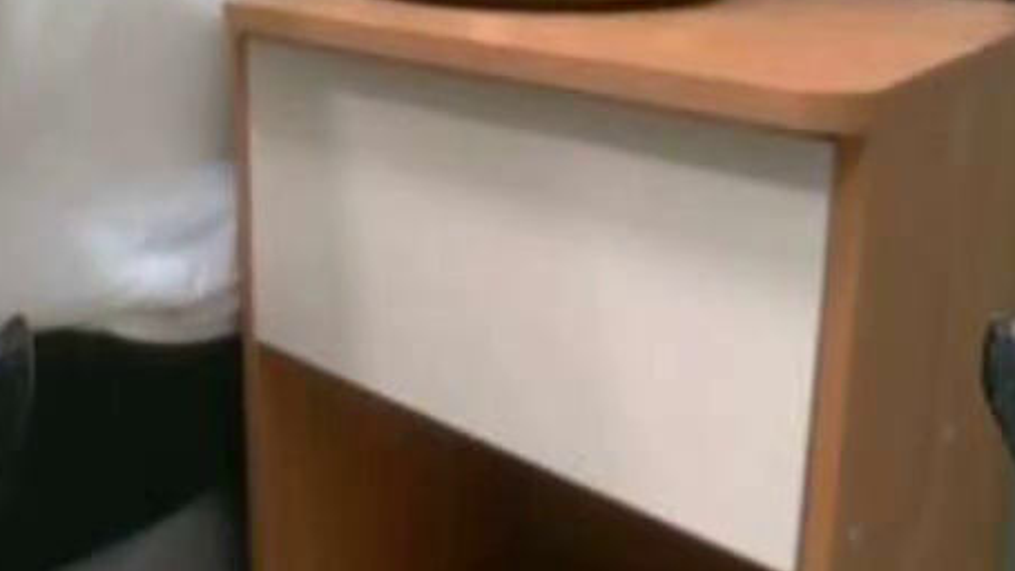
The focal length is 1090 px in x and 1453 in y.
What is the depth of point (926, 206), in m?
0.471
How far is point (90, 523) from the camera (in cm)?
67.0
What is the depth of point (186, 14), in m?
0.639
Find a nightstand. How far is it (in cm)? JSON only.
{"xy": [632, 485], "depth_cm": 51.5}
